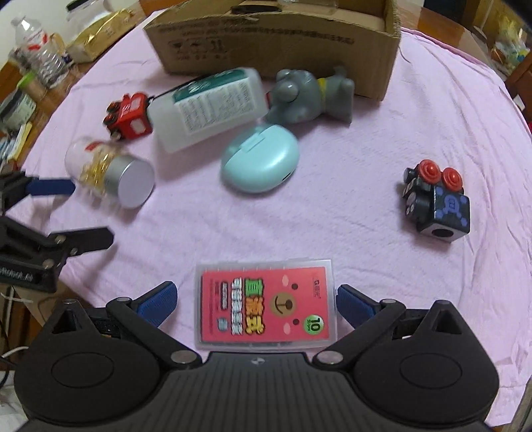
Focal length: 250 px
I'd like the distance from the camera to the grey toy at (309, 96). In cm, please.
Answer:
16.5 cm
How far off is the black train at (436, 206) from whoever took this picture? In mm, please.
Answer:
133 mm
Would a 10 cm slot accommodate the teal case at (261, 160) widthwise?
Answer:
Yep
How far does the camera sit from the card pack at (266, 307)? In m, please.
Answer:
0.143 m
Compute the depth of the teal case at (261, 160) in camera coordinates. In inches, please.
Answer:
6.5 in
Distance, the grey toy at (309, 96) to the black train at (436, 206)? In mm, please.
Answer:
120 mm
